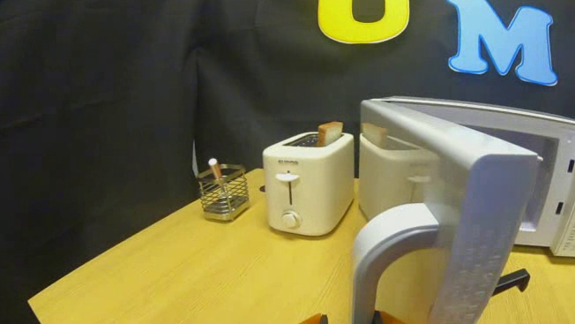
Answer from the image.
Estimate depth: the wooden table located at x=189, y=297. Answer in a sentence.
The range from the camera to the wooden table located at x=189, y=297 is 0.327m.
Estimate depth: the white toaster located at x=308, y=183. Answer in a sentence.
The range from the camera to the white toaster located at x=308, y=183 is 0.437m.
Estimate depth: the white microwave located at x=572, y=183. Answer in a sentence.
The range from the camera to the white microwave located at x=572, y=183 is 0.256m.
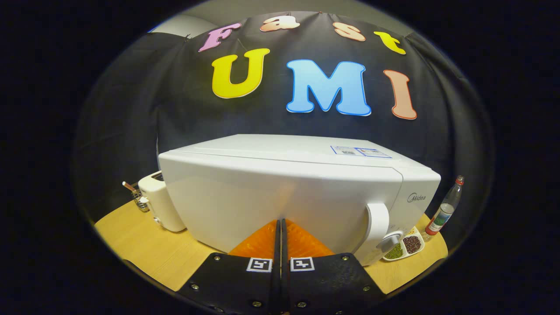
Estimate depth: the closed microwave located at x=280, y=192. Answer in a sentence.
The range from the camera to the closed microwave located at x=280, y=192 is 0.123m.
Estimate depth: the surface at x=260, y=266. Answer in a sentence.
The range from the camera to the surface at x=260, y=266 is 0.060m.
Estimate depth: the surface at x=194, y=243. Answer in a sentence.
The range from the camera to the surface at x=194, y=243 is 0.240m.
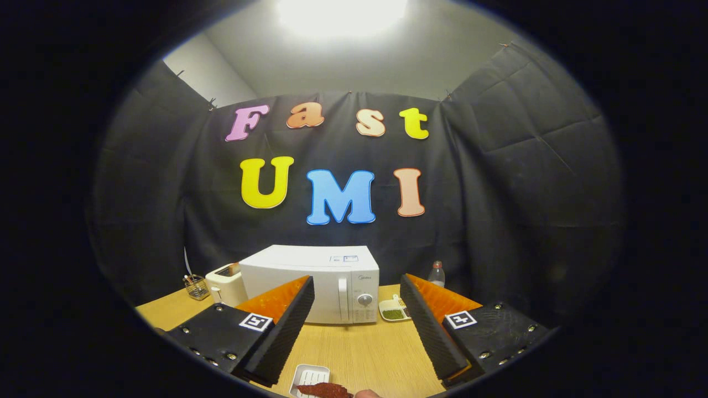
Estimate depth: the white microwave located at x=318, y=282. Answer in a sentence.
The range from the camera to the white microwave located at x=318, y=282 is 0.402m.
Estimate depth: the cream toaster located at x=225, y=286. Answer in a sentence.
The range from the camera to the cream toaster located at x=225, y=286 is 0.388m.
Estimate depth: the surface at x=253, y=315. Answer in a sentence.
The range from the camera to the surface at x=253, y=315 is 0.066m.
